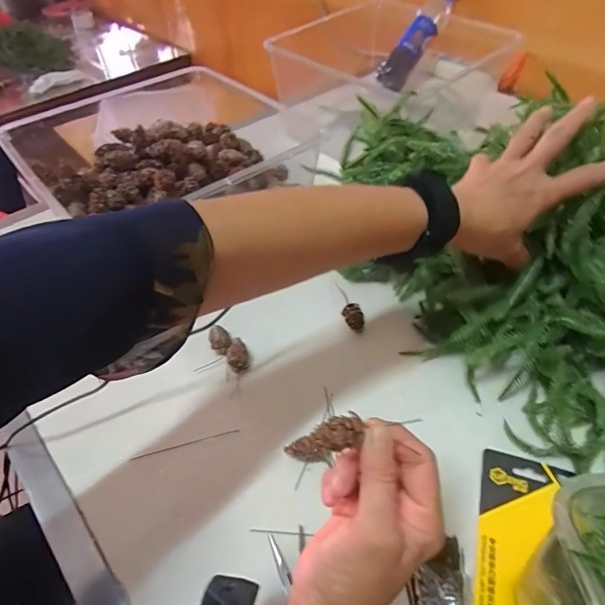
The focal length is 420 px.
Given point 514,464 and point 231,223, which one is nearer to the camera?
point 231,223

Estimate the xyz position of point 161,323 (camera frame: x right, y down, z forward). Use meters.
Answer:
(-0.081, 0.012, 0.238)

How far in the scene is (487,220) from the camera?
33.5 cm

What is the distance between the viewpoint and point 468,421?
402mm

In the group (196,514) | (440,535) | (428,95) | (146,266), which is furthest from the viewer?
(428,95)

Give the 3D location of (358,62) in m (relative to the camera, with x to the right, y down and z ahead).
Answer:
(0.119, -0.508, 0.915)

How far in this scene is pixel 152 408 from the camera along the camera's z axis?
41.3 centimetres

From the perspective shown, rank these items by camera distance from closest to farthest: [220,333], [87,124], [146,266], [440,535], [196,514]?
[146,266]
[440,535]
[196,514]
[220,333]
[87,124]

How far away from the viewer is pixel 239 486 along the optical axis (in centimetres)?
36.4

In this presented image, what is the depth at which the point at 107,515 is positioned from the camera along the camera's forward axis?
1.129ft

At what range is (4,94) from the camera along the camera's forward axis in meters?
1.450

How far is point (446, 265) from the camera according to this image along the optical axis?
46.9cm

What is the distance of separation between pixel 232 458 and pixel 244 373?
0.298 ft

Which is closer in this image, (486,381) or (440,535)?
(440,535)

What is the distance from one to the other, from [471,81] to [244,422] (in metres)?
0.797

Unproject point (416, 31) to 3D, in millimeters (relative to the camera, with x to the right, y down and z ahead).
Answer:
(227, -540, 866)

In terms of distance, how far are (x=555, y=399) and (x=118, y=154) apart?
0.566 metres

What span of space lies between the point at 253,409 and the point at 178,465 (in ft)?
0.278

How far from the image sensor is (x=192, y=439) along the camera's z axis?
0.390m

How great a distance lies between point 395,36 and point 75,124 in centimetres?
116.4

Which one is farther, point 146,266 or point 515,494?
point 515,494

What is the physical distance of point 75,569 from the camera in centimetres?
31.0

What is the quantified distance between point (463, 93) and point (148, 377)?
0.806m
